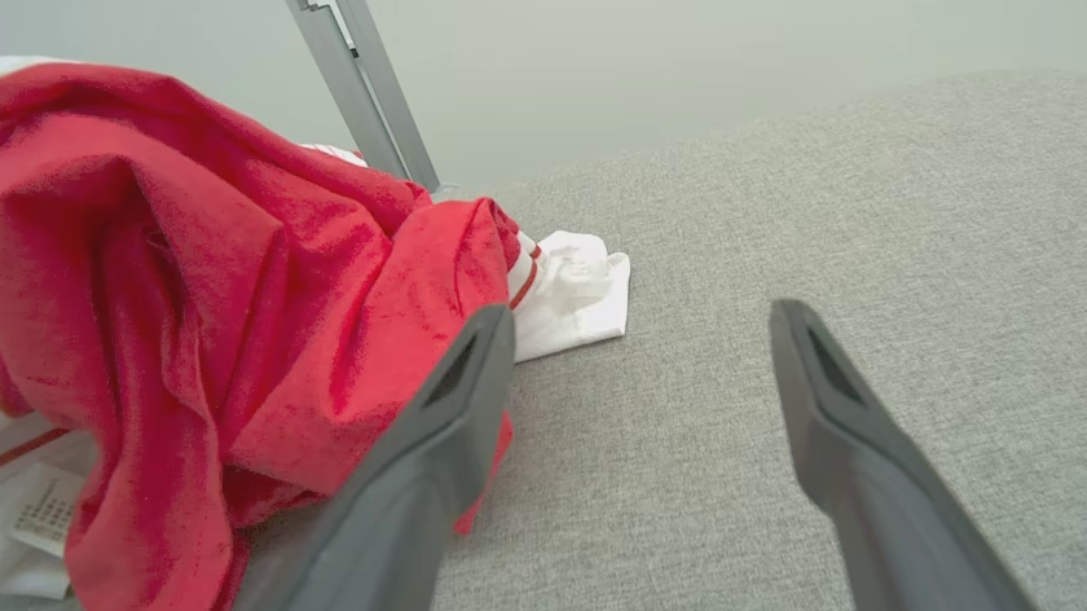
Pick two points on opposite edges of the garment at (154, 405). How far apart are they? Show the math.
Real span ≈ 15.8 cm
Endpoints: (80, 601), (261, 125)
Apparent span = √((261 - 80)² + (601 - 125)²) = 509 px
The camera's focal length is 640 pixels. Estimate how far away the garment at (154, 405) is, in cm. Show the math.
Depth = focal length × real span / apparent span = 640 × 15.8 / 509 = 19.9 cm
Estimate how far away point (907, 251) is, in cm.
27.8
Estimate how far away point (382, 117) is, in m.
0.736
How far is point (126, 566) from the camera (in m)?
0.188
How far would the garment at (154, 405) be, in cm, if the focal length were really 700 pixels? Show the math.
Depth = focal length × real span / apparent span = 700 × 15.8 / 509 = 21.7 cm
